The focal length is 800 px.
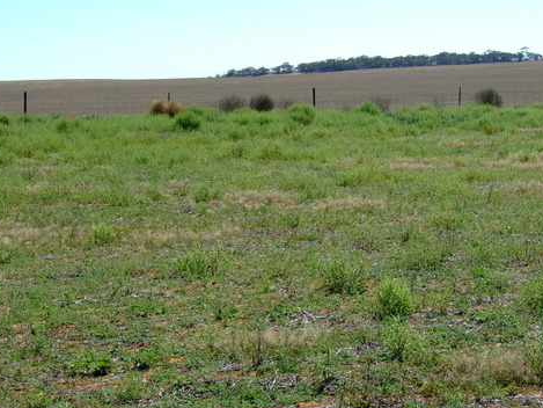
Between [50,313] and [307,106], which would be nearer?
[50,313]

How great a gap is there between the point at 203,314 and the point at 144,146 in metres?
15.9

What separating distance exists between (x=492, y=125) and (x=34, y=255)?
1930 centimetres

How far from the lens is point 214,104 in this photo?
174 feet

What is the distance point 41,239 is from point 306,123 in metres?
18.6

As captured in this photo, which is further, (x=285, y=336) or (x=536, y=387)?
(x=285, y=336)

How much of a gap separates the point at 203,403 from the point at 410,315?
2887 mm

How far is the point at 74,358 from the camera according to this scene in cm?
721

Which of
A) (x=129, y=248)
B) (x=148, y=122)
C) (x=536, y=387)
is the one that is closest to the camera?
(x=536, y=387)

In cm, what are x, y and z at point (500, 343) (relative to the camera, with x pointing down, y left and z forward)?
(127, -209, 717)

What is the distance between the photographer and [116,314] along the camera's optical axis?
8499 millimetres

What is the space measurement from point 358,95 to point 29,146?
155ft

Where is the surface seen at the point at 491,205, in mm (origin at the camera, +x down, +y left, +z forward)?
(29, -3892, 13989)

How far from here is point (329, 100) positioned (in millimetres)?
61233

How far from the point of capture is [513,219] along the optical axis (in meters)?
12.7

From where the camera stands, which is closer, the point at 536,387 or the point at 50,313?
the point at 536,387

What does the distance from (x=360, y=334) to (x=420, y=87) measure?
2903 inches

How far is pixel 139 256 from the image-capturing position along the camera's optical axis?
11219 mm

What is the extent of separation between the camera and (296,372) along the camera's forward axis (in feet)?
22.0

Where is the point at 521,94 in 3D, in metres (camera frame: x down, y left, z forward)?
(-8.34, -19.05, 60.42)

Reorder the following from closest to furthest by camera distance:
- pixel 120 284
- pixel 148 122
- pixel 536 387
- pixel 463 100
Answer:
1. pixel 536 387
2. pixel 120 284
3. pixel 148 122
4. pixel 463 100

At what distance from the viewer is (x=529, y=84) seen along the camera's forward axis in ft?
245

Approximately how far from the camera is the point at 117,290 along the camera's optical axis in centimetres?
943
